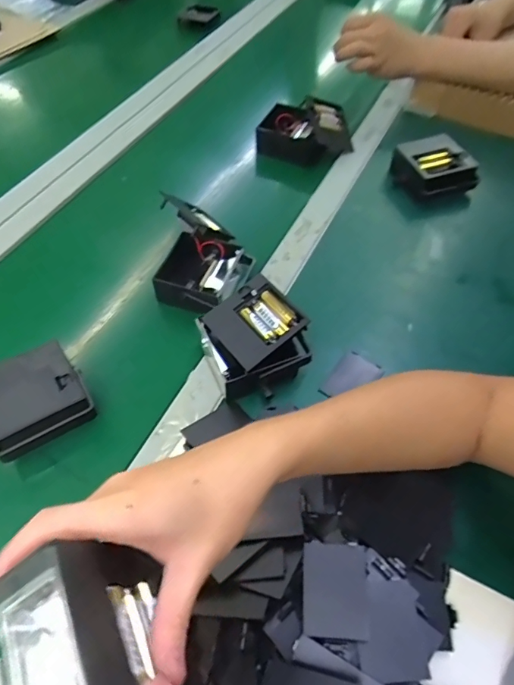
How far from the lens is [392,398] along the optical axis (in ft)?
1.129

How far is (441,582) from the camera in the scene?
1.190 feet

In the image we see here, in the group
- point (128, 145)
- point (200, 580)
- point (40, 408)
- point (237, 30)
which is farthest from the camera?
point (237, 30)

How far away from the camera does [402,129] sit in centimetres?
81.7

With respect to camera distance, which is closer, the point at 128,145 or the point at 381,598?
the point at 381,598

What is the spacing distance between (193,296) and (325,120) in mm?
407

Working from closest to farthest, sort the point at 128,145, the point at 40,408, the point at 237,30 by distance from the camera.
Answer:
the point at 40,408, the point at 128,145, the point at 237,30

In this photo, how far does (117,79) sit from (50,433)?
120.1cm

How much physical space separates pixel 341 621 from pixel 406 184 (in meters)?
0.555

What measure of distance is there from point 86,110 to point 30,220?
77.4cm

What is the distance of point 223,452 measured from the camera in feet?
0.895

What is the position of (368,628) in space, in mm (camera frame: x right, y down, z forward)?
(78, 200, 324)

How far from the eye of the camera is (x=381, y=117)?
31.92 inches

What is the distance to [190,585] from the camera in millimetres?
242

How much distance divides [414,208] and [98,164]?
49.6 cm

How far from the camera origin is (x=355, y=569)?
1.129ft

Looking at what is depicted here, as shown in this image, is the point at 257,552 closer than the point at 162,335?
Yes

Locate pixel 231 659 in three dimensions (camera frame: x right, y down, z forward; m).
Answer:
(-0.017, 0.212, 0.310)

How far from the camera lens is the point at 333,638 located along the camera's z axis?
323 millimetres

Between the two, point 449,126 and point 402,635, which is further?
point 449,126

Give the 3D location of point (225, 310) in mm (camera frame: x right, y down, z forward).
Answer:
(-32, -32, 465)

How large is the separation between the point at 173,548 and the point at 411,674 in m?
0.199

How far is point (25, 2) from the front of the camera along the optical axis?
1.020 meters
